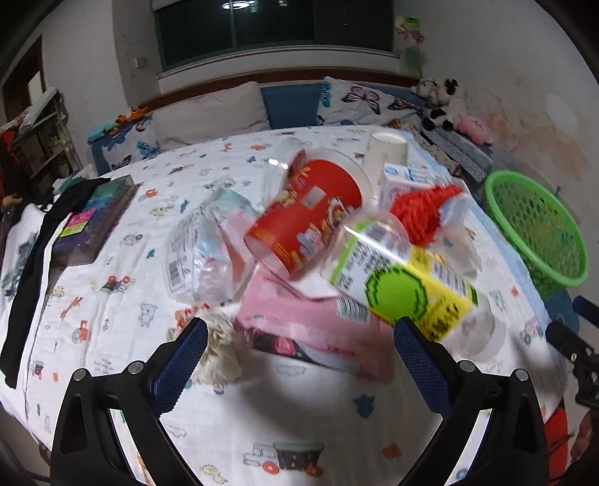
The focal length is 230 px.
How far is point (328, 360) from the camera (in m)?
0.149
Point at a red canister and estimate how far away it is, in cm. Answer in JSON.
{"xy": [298, 225], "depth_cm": 18.7}
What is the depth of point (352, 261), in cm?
16.1
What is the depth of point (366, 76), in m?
1.187
